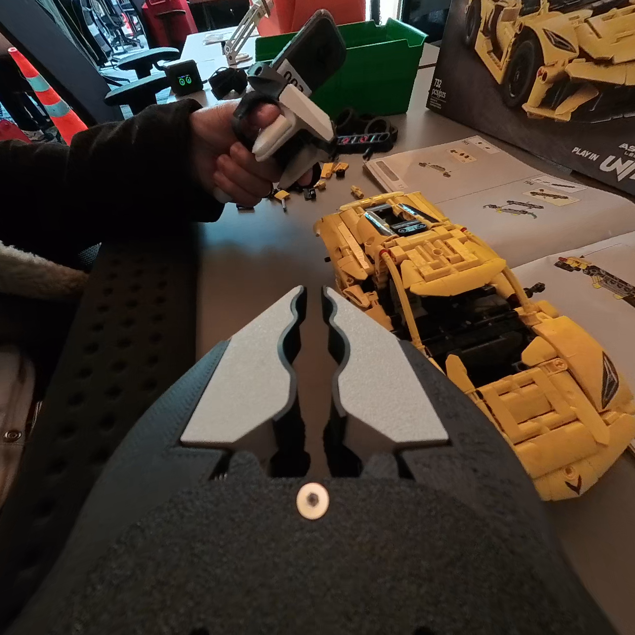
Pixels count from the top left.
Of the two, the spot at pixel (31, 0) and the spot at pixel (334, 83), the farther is the spot at pixel (31, 0).
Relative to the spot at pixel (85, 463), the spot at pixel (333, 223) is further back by 3.4 inches.
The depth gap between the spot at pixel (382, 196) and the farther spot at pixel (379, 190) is 3.9 inches.
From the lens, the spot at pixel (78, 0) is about 105.8 inches away.
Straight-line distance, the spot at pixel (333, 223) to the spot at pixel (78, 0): 182.6 inches.
